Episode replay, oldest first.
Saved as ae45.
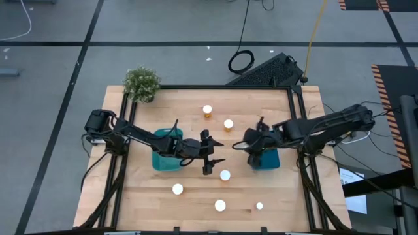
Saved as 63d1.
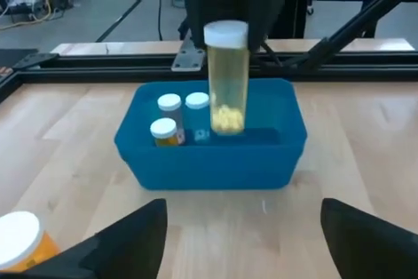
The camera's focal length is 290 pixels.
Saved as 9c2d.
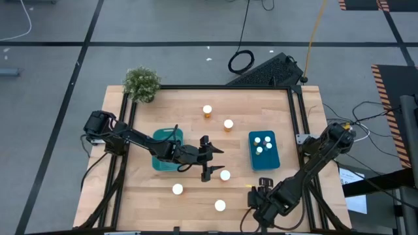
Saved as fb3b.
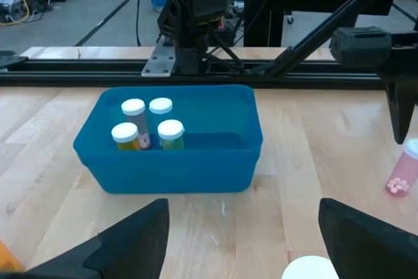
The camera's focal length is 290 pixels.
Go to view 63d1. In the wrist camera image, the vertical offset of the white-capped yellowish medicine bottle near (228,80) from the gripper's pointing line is 0.04 metres up.
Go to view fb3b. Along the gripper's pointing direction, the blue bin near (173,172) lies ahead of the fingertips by 0.17 metres.
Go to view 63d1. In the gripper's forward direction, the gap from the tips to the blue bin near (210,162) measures 0.16 metres.
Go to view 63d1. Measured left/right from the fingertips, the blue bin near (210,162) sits 0.02 metres left.
